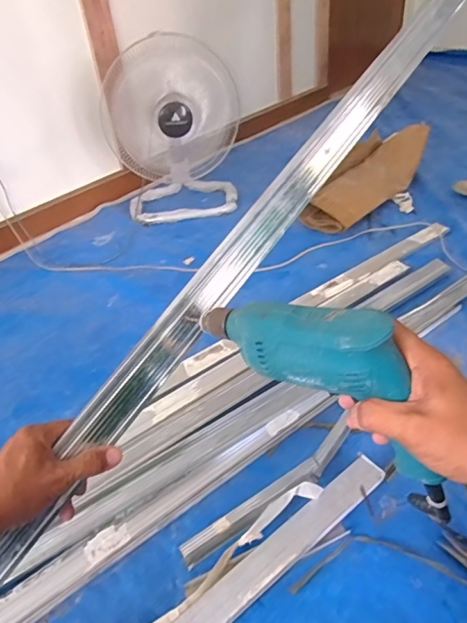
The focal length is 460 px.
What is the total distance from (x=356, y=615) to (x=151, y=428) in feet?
1.47

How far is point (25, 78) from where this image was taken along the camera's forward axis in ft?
4.89

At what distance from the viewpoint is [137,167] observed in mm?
1485

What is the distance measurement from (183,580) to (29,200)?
1224 millimetres

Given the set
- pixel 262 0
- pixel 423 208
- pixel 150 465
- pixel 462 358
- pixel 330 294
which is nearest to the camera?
pixel 150 465

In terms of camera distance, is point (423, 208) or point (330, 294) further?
point (423, 208)

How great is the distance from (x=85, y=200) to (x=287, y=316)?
1454 mm

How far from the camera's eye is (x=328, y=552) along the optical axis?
71.3 cm

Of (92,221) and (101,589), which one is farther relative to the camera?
(92,221)

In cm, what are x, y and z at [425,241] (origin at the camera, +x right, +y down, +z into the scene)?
(56.3, -20.4, 135.2)

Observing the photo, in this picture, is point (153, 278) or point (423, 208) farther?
point (423, 208)

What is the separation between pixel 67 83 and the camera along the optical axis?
5.090 ft

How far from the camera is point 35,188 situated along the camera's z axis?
1.50 meters

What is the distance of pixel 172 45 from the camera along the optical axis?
1331 millimetres

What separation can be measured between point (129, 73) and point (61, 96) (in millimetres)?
293

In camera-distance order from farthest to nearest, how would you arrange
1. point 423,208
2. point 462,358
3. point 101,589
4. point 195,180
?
1. point 195,180
2. point 423,208
3. point 462,358
4. point 101,589

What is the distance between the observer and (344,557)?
709mm

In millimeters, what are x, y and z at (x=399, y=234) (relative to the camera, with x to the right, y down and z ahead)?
(524, -242, 1457)

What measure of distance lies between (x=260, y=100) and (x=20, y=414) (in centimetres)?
189.2

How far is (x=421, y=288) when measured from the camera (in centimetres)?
123.4

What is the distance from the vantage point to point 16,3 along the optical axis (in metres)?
1.44

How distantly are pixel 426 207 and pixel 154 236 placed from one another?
91.8 centimetres

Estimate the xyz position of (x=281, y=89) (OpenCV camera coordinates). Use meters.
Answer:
(0.242, -1.109, 2.309)
